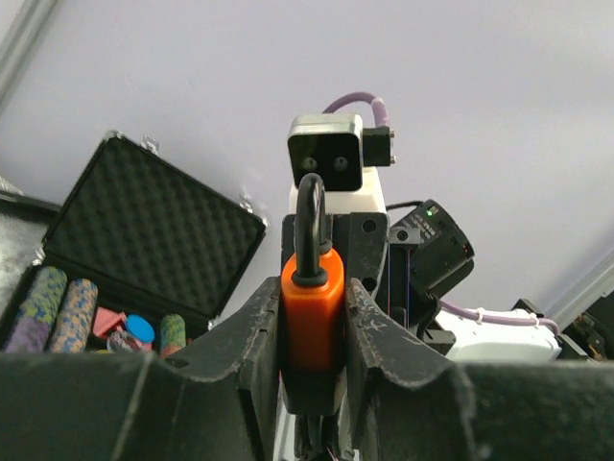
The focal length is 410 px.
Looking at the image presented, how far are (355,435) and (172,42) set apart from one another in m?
0.738

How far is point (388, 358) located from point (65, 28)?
833mm

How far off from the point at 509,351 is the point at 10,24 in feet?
2.834

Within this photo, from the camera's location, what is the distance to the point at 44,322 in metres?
0.499

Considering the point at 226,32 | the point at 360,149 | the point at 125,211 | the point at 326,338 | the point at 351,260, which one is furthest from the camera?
the point at 226,32

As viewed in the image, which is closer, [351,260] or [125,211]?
[351,260]

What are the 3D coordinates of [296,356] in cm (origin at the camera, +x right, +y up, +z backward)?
(-0.3, -3.8, -12.3)

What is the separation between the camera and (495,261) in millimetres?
748

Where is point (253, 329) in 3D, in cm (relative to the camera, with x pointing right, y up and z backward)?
(-1.2, -2.3, -9.5)

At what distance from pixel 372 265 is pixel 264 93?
568 mm

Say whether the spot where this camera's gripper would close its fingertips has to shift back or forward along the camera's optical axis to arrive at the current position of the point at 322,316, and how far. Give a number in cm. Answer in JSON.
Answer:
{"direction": "back", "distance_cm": 3.2}

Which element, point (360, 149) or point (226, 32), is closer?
point (360, 149)

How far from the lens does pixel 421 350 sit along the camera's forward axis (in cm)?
8.2

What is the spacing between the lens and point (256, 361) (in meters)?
0.079

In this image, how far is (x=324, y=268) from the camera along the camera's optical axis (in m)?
0.125

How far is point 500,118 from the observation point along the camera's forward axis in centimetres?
68.1

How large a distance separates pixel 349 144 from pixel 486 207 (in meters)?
0.574

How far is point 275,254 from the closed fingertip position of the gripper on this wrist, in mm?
630

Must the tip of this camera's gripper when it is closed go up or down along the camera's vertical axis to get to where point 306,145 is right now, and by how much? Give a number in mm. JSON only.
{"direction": "up", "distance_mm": 68}

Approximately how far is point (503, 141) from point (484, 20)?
19.4cm

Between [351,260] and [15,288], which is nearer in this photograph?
[351,260]

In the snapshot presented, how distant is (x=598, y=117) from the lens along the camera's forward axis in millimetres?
668

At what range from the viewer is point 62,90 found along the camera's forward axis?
2.387 ft

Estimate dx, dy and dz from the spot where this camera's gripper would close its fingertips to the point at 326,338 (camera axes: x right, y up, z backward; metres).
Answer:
(0.004, -0.011, 0.029)

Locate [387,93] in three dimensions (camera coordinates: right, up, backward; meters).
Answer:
(0.134, 0.228, -0.686)

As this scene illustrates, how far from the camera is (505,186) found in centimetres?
71.0

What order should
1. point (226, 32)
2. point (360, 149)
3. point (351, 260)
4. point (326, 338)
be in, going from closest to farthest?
point (326, 338), point (351, 260), point (360, 149), point (226, 32)
